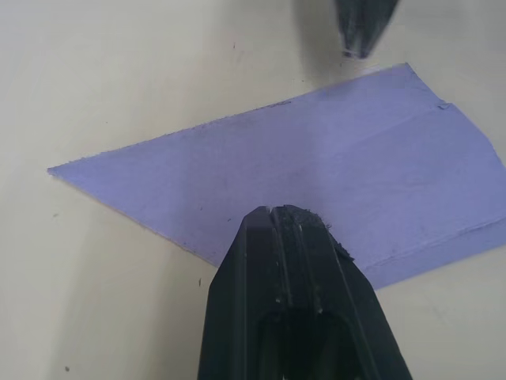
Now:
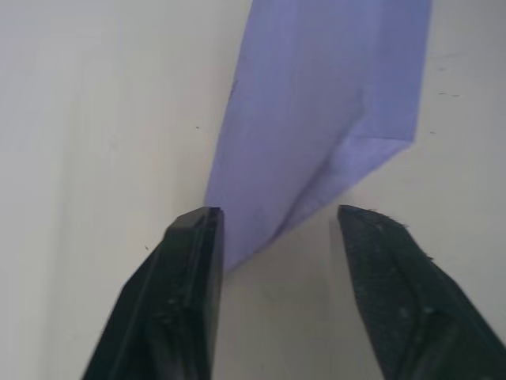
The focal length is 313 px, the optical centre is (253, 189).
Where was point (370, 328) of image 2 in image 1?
on the gripper
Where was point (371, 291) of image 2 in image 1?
on the gripper
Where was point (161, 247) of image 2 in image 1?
on the gripper
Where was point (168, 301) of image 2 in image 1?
on the gripper
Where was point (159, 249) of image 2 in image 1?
on the gripper
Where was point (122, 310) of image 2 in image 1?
on the gripper
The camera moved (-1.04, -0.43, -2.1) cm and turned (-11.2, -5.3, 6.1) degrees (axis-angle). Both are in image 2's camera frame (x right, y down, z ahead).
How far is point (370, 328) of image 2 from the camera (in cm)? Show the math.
Same point in image 1: it moves with the camera, so can't triangulate
Depth by eye ≈ 7.6 cm
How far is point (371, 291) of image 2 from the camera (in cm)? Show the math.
Same point in image 1: it moves with the camera, so can't triangulate
Depth by eye ≈ 7.5 cm
